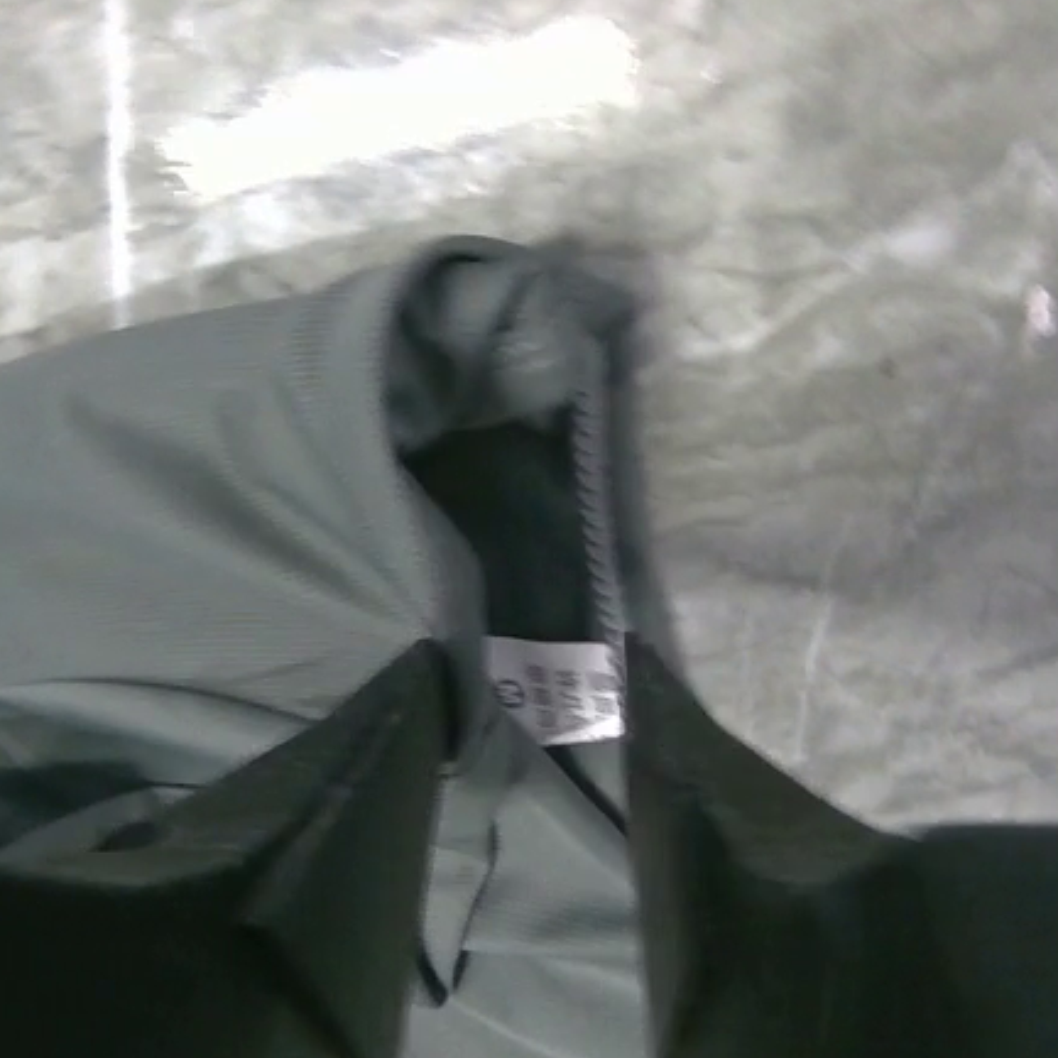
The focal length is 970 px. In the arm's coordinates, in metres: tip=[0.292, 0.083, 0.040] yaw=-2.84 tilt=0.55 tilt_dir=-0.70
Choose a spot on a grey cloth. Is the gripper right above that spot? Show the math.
Grey cloth: pixel (74, 579)
Spot straight below the gripper: (585, 589)
Offset right in the picture ≈ -0.119 m
Offset up in the picture ≈ -0.016 m
Picture right, in the arm's axes = (cos(yaw), sin(yaw)) = (cos(-2.84), sin(-2.84)) = (-0.955, -0.297)
Picture up, in the arm's axes = (-sin(yaw), cos(yaw)) = (0.297, -0.955)
Move = offset right × picture right + offset up × picture up = -0.119 × (-0.955, -0.297) + (-0.016) × (0.297, -0.955) = (0.109, 0.051) m
Goal = tip + move = (0.292, 0.083) + (0.109, 0.051) = (0.401, 0.134) m
Distance to move = √(0.109² + 0.051²) = 0.120 m
Lined up (within 0.02 m)? 0.120 ≥ 0.02, so no
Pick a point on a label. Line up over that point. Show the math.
Label: pixel (554, 689)
Spot straight below the gripper: (585, 589)
Offset right in the picture ≈ -0.006 m
Offset up in the picture ≈ -0.023 m
Picture right, in the arm's axes = (cos(yaw), sin(yaw)) = (cos(-2.84), sin(-2.84)) = (-0.955, -0.297)
Picture up, in the arm's axes = (-sin(yaw), cos(yaw)) = (0.297, -0.955)
Move = offset right × picture right + offset up × picture up = -0.006 × (-0.955, -0.297) + (-0.023) × (0.297, -0.955) = (-0.001, 0.024) m
Goal = tip + move = (0.292, 0.083) + (-0.001, 0.024) = (0.291, 0.107) m
Distance to move = √((-0.001)² + 0.024²) = 0.024 m
Already lined up (within 0.02 m)? 0.024 ≥ 0.02, so no
